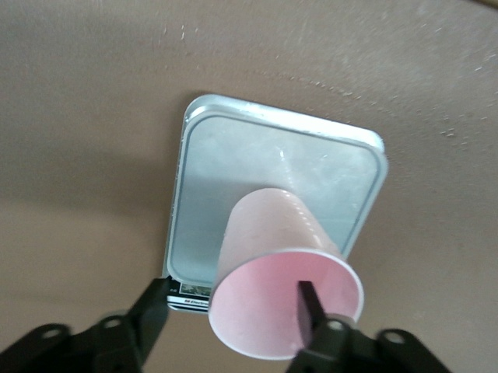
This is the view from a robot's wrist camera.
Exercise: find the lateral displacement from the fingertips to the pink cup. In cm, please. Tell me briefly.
Should be 2.2 cm right.
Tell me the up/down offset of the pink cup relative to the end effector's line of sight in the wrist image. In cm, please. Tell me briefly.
Roughly 3.8 cm up.
